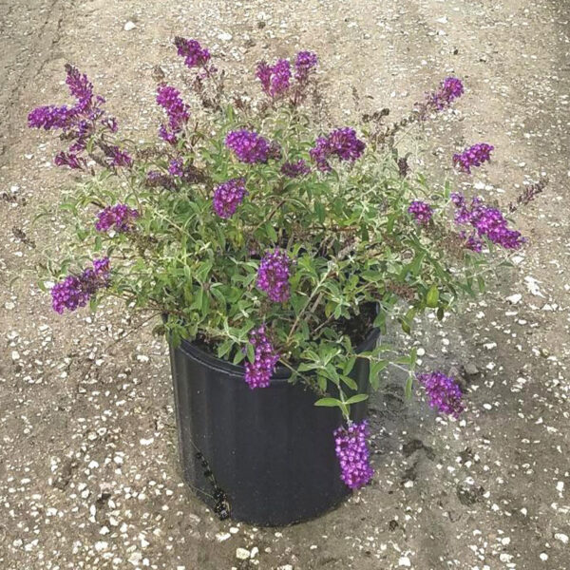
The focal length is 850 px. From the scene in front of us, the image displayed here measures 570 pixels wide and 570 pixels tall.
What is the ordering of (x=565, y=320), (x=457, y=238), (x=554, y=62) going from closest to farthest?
(x=457, y=238) → (x=565, y=320) → (x=554, y=62)

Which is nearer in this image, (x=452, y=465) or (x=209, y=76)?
(x=209, y=76)

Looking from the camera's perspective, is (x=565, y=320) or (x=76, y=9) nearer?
(x=565, y=320)

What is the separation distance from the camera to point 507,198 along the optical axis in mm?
4098

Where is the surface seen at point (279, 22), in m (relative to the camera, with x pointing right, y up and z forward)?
(-0.03, 1.69, 5.48)

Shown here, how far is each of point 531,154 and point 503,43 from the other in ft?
4.26

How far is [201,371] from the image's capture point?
2295 millimetres

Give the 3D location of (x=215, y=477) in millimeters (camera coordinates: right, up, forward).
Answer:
(-211, -581, 2574)

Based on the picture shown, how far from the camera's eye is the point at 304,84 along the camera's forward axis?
225 cm

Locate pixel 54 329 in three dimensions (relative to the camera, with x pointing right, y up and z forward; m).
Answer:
(-0.92, -0.18, 3.39)

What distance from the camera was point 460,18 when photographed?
5.62m

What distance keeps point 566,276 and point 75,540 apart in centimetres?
229

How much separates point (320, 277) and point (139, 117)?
108 inches

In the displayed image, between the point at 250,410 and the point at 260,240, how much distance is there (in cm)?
47

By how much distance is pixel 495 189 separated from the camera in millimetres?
4148

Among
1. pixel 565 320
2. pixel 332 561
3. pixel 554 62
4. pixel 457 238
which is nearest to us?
pixel 457 238

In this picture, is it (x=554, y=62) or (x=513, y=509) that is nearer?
(x=513, y=509)

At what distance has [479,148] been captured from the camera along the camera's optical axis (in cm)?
217

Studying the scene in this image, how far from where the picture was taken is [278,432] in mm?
2342

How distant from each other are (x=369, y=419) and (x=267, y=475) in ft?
2.15

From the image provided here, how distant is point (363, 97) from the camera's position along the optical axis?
189 inches

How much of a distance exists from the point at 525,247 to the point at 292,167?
198 centimetres

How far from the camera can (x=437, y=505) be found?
2.76 m
